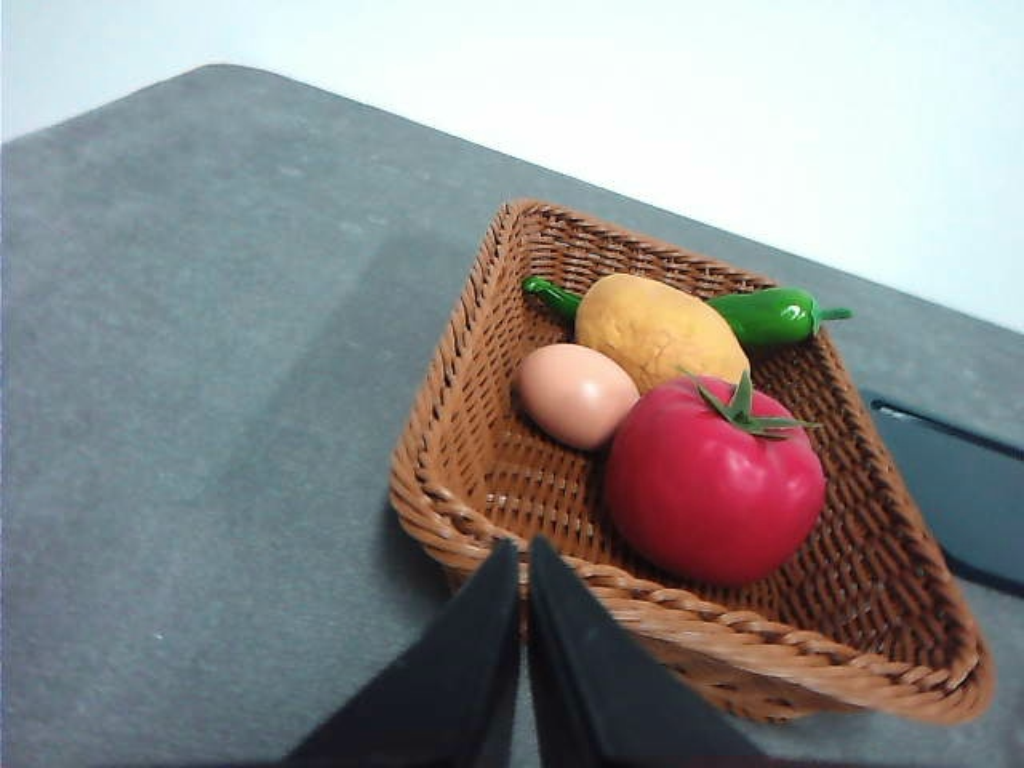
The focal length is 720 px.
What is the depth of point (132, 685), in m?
0.199
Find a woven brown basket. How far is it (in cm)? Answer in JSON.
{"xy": [861, 623], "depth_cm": 26.2}
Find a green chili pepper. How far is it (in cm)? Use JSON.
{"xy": [773, 316], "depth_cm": 39.2}
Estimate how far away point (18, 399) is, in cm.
26.7
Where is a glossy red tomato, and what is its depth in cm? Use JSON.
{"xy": [716, 503], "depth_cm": 24.3}
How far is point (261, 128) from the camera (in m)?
0.554
